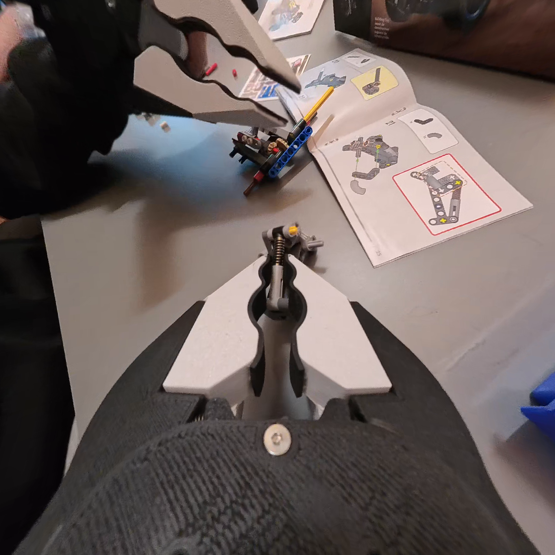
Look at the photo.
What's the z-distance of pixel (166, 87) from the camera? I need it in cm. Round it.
It's 15 centimetres away.
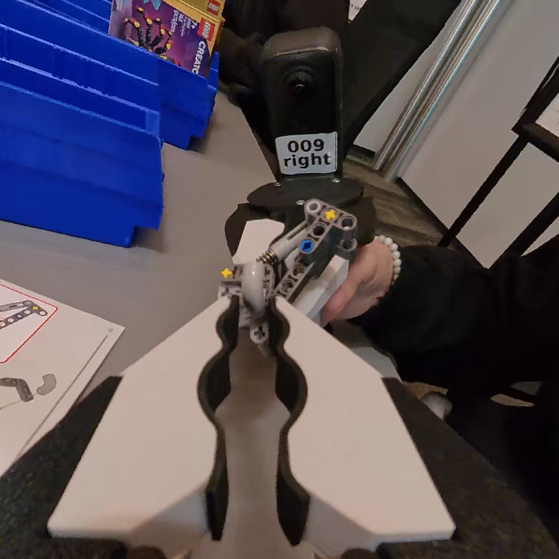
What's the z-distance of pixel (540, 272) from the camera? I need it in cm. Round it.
It's 40 centimetres away.
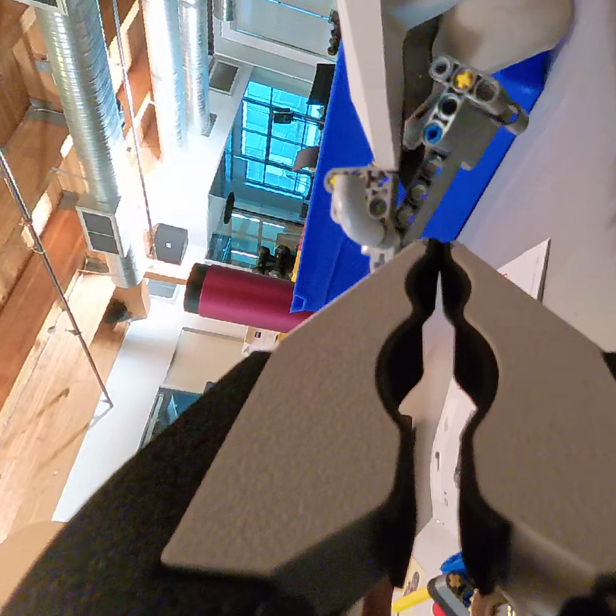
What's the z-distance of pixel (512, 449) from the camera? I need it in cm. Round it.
It's 7 centimetres away.
